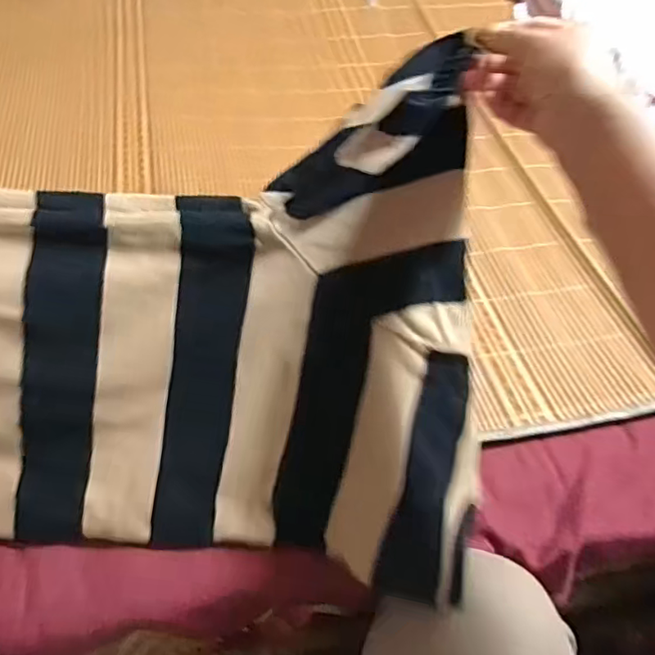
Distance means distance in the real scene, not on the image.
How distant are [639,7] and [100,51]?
0.831 m

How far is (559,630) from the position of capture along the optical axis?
46.9cm

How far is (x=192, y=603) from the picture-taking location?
0.448 meters

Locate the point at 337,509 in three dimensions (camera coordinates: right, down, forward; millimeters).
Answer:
(4, 139, 457)

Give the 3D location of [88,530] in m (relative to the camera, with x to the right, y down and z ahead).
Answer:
(-0.184, 0.154, 0.430)

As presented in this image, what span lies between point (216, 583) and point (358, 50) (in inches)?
31.81

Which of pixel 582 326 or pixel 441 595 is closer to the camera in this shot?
pixel 441 595

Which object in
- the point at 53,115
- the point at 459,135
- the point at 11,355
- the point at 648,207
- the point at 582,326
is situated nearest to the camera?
the point at 648,207

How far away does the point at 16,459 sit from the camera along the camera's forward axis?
0.415 metres

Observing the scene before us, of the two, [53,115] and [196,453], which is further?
[53,115]

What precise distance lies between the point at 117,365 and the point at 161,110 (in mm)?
461

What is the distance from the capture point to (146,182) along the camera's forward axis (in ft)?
2.166

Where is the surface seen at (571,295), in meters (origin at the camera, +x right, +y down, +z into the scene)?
(0.261, -0.038, 0.660)

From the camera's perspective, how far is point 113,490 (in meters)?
0.434

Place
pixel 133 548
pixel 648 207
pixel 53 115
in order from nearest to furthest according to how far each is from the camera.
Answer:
pixel 648 207
pixel 133 548
pixel 53 115

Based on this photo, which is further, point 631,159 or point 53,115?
point 53,115

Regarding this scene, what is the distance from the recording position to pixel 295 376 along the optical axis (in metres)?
0.470

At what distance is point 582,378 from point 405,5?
72.9 centimetres

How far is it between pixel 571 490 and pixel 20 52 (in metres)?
0.898

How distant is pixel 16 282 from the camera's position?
1.262 ft

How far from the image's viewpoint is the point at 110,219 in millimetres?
402

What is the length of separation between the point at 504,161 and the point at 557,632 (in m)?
0.562

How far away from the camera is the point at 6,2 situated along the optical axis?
0.826 m
